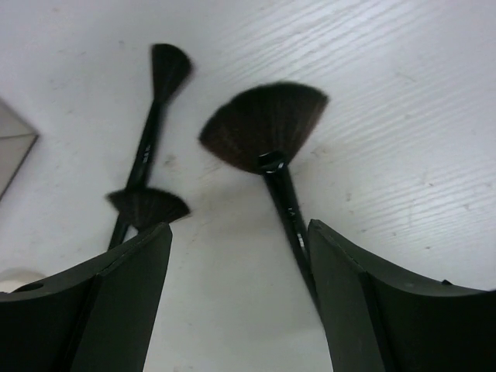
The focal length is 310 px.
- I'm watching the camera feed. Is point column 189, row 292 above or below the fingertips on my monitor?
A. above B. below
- B. below
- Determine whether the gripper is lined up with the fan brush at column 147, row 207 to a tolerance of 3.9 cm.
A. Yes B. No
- B. No
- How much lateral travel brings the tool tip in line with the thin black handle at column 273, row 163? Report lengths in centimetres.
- 2.0 cm right
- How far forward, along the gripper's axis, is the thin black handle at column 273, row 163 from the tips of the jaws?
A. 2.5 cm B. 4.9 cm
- B. 4.9 cm
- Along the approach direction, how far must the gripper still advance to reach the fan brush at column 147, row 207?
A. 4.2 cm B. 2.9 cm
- A. 4.2 cm
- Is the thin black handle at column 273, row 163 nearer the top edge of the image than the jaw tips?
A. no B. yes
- B. yes
